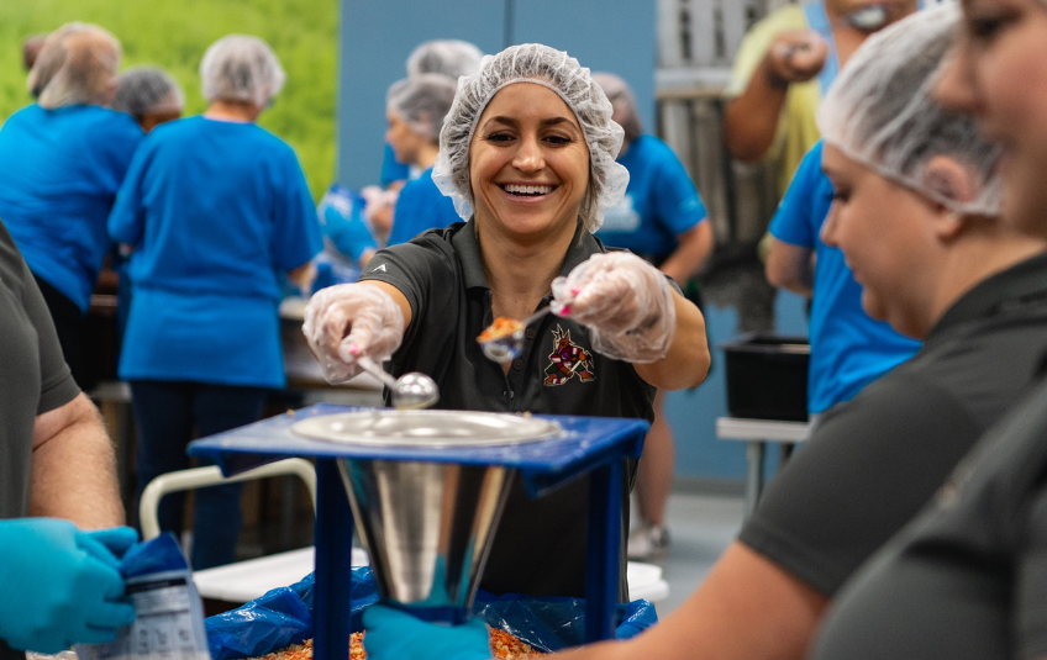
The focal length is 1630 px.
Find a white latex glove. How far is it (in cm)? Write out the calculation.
Position in the image: (620, 306)
Opposite edges: (569, 273), (672, 341)
Span in the image = sqrt((672 - 569)^2 + (341 - 273)^2) = 123 px
Physical span ≈ 14.4 cm
Depth = focal length * physical span / span in the image = 1630 * 14.4 / 123 = 190.8 cm
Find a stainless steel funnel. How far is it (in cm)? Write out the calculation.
Position in the image: (426, 499)
Opposite edges: (414, 412), (441, 619)
Span in the image = sqrt((441 - 414)^2 + (619 - 412)^2) = 209 px
Physical span ≈ 19.7 cm
Depth = focal length * physical span / span in the image = 1630 * 19.7 / 209 = 153.6 cm
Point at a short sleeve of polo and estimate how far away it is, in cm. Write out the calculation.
Position in the image: (861, 480)
Opposite edges: (774, 561), (950, 394)
Span in the image = sqrt((950 - 774)^2 + (561 - 394)^2) = 243 px
Physical span ≈ 20.2 cm
Depth = focal length * physical span / span in the image = 1630 * 20.2 / 243 = 135.5 cm
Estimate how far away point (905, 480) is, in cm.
134.9
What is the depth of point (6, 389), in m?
1.857
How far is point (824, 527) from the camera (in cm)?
135.8
